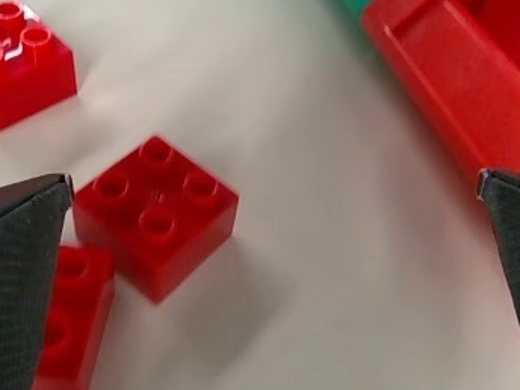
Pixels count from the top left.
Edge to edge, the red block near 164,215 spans 3.4 cm.
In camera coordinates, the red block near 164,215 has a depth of 14.5 cm.
